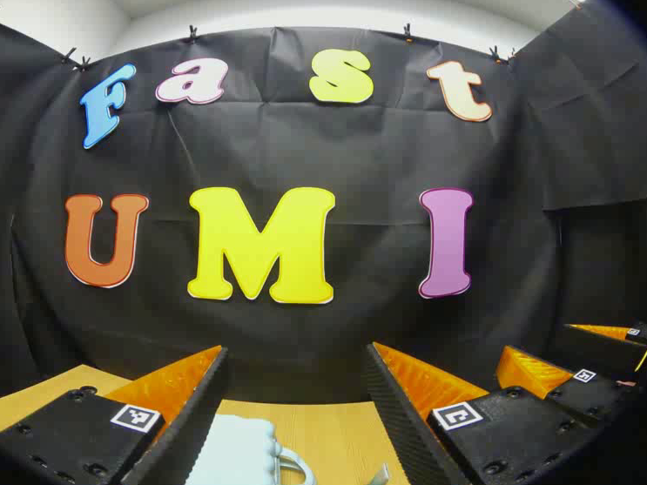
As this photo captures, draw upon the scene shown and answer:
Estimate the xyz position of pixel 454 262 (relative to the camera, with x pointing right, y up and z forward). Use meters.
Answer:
(0.273, -0.050, 0.530)

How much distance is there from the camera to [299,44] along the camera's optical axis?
49.2 cm

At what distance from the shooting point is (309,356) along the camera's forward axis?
50.6 cm

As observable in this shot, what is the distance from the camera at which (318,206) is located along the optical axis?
0.493 m

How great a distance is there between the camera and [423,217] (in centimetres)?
51.9

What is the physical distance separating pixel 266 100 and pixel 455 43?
62.5cm

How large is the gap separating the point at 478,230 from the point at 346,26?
2.178ft

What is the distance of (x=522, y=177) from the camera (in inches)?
21.77

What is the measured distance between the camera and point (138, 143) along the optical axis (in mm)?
455

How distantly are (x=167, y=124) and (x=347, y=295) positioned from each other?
53.9 centimetres

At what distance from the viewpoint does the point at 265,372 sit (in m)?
0.500

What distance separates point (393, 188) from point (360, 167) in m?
0.077

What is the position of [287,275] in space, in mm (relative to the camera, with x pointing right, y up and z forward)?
(-64, -68, 491)

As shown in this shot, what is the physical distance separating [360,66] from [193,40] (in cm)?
43.9

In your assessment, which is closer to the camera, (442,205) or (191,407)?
(191,407)

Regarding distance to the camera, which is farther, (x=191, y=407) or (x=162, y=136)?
(x=162, y=136)

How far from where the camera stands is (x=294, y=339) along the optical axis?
1.642 feet

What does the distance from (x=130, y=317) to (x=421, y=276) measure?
0.615 meters

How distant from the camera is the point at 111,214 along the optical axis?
0.453 meters

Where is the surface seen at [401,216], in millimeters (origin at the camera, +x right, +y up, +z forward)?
(150, 56, 514)

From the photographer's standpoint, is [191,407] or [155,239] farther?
[155,239]
